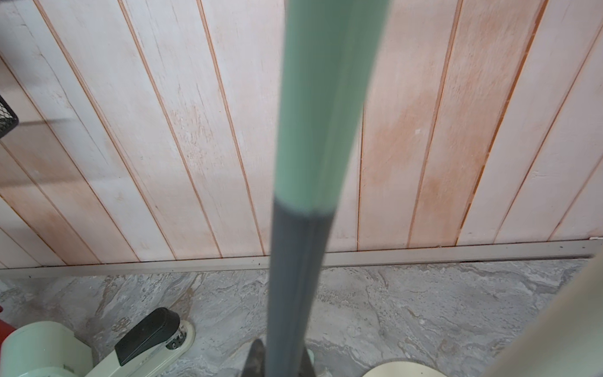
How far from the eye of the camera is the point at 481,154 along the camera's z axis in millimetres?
333

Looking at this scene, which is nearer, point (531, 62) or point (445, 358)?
point (531, 62)

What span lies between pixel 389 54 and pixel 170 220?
33.9cm

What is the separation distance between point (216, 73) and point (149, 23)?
6.9 cm

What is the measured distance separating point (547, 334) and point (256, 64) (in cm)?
26.6

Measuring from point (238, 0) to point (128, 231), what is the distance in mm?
340

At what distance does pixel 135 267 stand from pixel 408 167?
0.426 m

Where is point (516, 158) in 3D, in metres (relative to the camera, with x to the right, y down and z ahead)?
(0.233, -0.030, 0.333)

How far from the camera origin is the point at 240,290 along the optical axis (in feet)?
1.298

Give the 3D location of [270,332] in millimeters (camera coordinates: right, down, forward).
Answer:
(-7, 27, 59)

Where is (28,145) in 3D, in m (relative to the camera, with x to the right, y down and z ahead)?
(-0.335, -0.049, 0.331)

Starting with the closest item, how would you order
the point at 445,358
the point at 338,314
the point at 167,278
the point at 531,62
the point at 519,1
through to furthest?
the point at 519,1
the point at 531,62
the point at 445,358
the point at 338,314
the point at 167,278

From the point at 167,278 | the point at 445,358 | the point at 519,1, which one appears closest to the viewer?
the point at 519,1

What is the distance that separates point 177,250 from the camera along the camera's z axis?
0.441m

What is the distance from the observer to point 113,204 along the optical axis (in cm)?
38.6

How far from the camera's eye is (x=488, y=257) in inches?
15.72

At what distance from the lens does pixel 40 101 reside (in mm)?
296

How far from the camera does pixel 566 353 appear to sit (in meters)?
0.096

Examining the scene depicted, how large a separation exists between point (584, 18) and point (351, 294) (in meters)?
0.328

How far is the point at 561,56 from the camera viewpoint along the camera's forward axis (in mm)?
271

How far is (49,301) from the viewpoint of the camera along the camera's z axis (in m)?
0.408

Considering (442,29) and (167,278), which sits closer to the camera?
(442,29)
